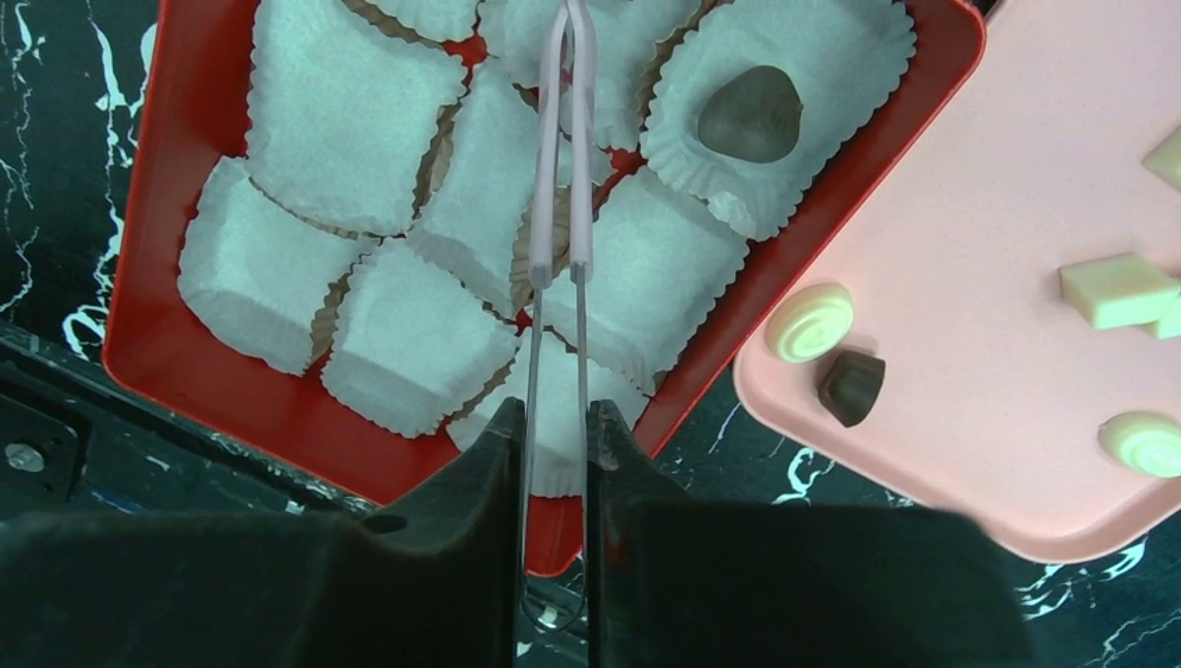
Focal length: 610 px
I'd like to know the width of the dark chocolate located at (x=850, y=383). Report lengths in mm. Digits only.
21
